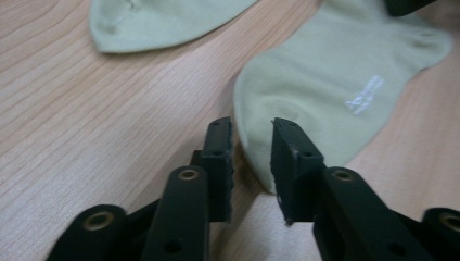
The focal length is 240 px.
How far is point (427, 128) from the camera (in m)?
0.143
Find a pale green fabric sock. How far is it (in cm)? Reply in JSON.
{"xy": [324, 83], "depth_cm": 14.4}
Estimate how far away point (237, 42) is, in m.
0.147
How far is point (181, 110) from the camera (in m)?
0.123
